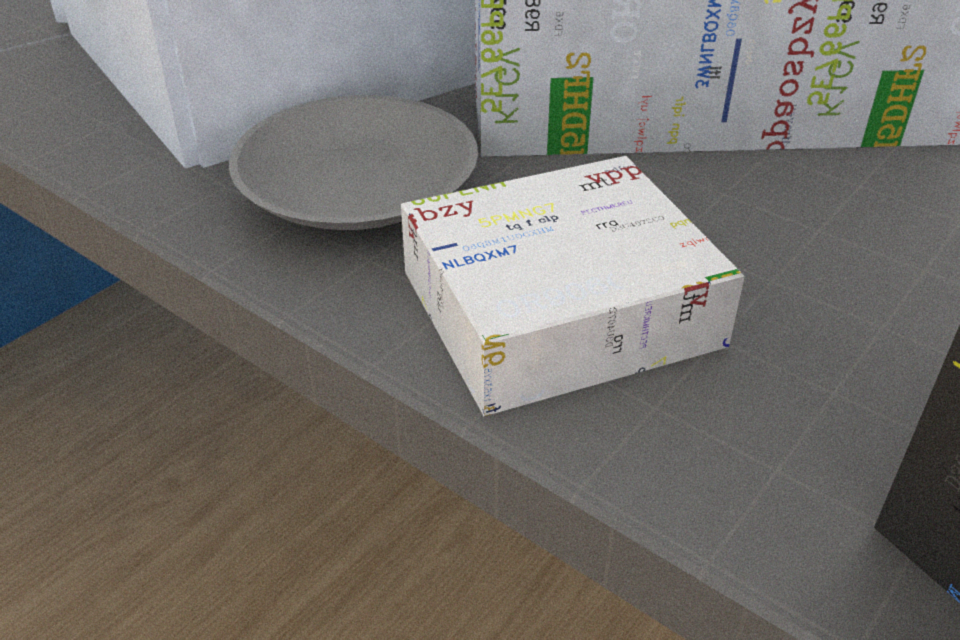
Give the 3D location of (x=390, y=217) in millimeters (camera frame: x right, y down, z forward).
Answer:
(-30, -34, 321)

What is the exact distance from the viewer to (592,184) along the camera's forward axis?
313mm

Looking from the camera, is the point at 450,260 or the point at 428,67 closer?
the point at 450,260

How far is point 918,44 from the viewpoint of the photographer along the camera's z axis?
1.176 ft

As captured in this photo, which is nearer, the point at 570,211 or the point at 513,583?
the point at 570,211

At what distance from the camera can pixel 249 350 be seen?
32.8 cm

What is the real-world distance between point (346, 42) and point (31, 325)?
1006mm

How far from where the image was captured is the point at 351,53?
386 mm

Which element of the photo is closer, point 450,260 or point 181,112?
point 450,260

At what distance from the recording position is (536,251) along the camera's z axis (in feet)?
0.934

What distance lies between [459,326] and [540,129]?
129 mm

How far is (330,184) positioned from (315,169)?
0.013 metres

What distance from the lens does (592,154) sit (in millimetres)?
383

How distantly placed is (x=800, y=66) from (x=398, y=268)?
0.562 feet

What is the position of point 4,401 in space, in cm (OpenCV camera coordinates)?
(-56.3, 9.7, 113.9)

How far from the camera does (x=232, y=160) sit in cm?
34.9

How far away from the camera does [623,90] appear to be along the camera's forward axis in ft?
1.197
